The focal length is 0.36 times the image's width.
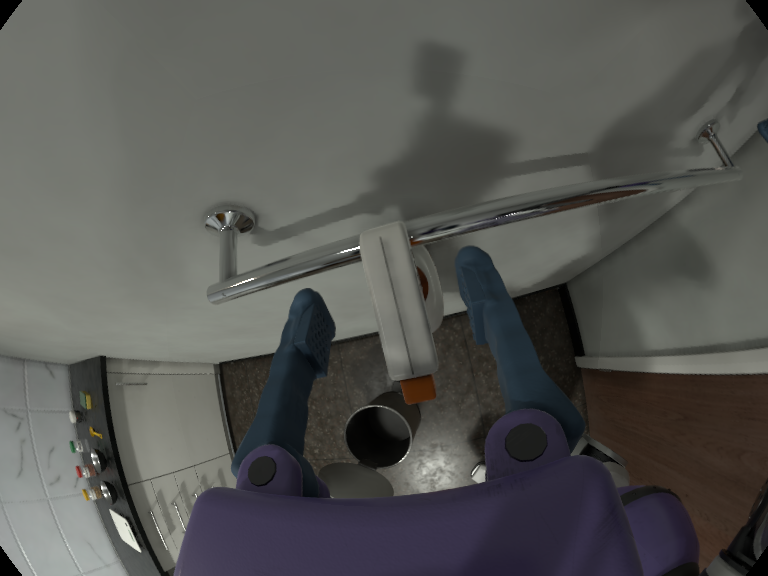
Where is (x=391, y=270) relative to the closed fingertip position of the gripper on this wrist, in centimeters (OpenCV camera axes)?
(0.0, -1.1, -0.6)

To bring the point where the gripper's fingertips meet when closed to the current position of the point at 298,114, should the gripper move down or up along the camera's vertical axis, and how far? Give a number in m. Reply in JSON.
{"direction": "up", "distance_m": 0.106}

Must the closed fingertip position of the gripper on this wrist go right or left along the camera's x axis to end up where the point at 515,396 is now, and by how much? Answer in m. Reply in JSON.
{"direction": "right", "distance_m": 0.029}

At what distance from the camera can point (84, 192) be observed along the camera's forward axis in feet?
0.372

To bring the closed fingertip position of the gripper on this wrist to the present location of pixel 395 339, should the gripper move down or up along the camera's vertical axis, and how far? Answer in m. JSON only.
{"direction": "down", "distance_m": 0.021}

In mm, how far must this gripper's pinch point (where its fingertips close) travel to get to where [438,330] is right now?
1161

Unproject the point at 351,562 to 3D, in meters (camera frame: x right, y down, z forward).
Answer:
(-0.005, 0.041, 0.027)

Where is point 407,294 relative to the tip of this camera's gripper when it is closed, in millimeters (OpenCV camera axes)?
(7, 0, -8)

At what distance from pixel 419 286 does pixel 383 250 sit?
2.4 cm

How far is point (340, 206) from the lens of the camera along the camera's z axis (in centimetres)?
24.7

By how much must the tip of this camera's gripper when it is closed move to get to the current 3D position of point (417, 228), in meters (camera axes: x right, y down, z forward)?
(0.017, -0.040, 0.033)

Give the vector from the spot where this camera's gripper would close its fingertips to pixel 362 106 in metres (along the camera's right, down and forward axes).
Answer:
(-0.016, -0.113, 0.007)

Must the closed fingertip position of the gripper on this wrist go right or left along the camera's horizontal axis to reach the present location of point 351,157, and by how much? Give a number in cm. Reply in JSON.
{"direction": "left", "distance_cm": 2.7}

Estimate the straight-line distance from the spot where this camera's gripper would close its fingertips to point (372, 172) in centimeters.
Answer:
12.1

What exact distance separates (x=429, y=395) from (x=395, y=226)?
84mm

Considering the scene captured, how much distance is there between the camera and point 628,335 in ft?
2.173

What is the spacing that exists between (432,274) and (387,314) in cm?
14.6

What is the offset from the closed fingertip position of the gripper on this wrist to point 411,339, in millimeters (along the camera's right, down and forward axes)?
(9, 21, -9)

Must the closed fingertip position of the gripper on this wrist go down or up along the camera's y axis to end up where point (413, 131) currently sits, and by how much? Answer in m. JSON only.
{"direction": "up", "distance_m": 0.112}

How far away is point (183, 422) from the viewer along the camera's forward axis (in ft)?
3.312
